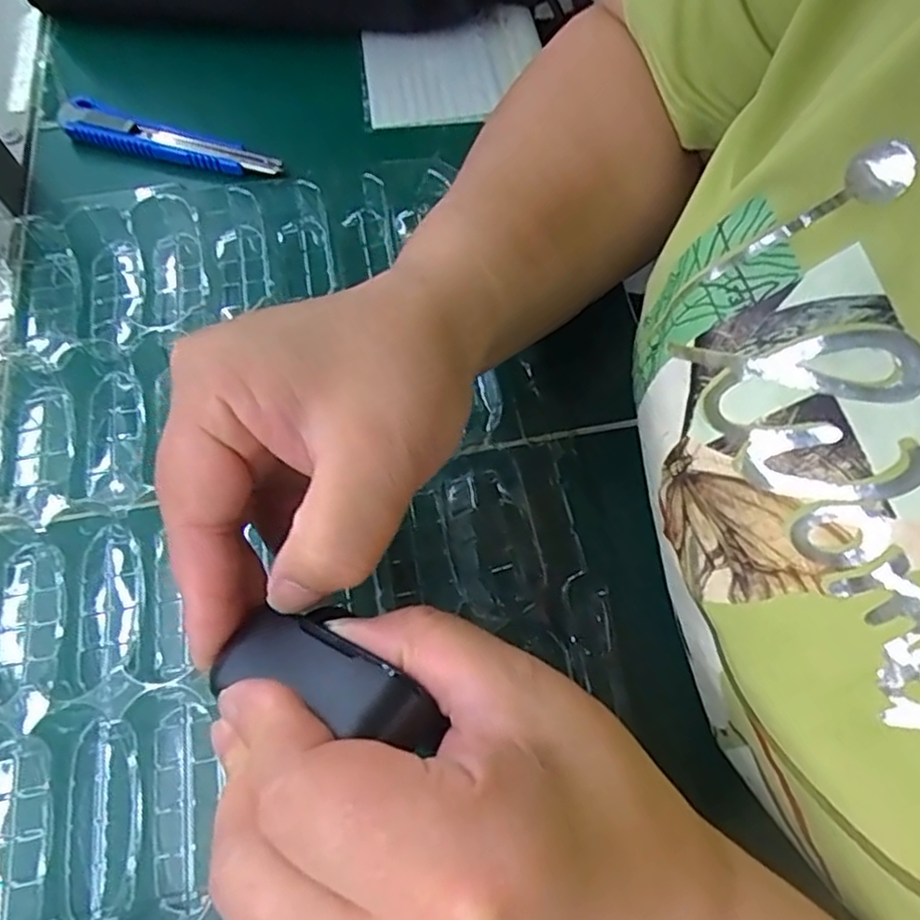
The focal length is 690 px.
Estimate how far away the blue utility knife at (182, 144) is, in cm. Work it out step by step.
Opposite edges: (60, 106), (282, 174)
Actual span across the line of sight ≈ 13.2 cm
Span in pixels = √((282 - 60)² + (174 - 106)²) = 232 px
Depth = focal length · actual span / span in pixels = 690 · 13.2 / 232 = 39.3 cm
